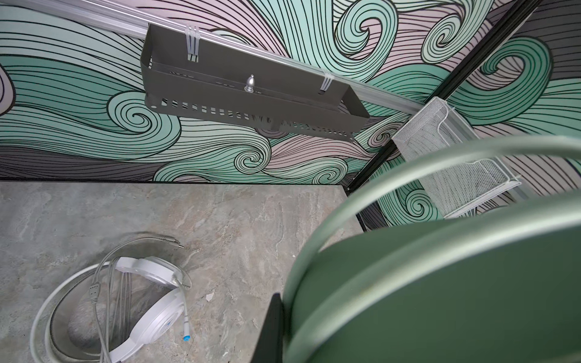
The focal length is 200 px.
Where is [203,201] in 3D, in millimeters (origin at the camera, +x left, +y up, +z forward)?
(262, -58, 605)

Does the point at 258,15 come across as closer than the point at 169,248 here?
Yes

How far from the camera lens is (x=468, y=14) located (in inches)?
18.95

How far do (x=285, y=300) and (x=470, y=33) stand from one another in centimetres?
72.9

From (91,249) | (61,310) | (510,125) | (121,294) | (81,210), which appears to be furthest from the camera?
(510,125)

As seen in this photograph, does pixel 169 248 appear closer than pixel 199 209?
Yes

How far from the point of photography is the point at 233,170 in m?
0.674

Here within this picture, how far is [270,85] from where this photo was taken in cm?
44.3

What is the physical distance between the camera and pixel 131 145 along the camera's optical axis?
507mm

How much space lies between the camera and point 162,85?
27.4cm

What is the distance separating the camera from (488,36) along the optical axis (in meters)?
0.529

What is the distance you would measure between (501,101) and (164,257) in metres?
0.900

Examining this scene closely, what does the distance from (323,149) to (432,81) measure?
358mm

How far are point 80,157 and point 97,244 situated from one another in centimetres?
20.8

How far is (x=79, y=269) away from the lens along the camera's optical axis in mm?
413

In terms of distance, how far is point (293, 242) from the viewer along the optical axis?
64.1 centimetres

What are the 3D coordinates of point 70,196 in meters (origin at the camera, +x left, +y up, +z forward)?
(0.533, -0.035, 0.483)

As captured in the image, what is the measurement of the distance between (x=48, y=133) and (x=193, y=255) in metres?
0.396

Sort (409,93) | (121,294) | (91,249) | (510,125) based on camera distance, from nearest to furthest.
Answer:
(121,294), (91,249), (510,125), (409,93)

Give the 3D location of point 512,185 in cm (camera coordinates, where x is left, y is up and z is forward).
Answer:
(-48.7, -0.8, 45.7)

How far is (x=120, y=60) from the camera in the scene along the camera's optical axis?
37.6cm

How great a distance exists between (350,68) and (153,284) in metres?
0.655

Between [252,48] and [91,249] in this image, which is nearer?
[252,48]
